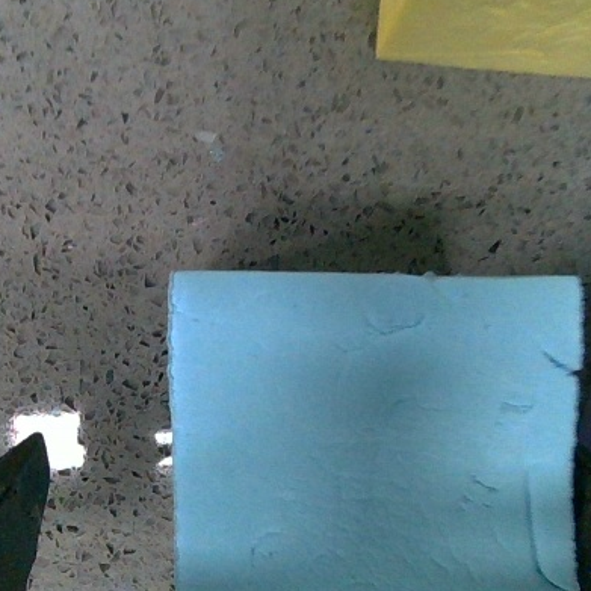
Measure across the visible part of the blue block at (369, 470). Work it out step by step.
Actual size: about 5.5 cm
Endpoints: (174, 470), (572, 470)
Size in pixels = 572 - 174 = 398 px
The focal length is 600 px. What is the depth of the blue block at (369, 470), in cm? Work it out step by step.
Distance from the camera = focal length * actual size / size in pixels = 600 * 5.5 / 398 = 8.3 cm
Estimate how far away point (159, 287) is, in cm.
13.6
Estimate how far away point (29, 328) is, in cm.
13.8
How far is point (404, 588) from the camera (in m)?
0.084
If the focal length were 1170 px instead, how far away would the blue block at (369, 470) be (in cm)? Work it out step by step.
Distance from the camera = focal length * actual size / size in pixels = 1170 * 5.5 / 398 = 16.2 cm
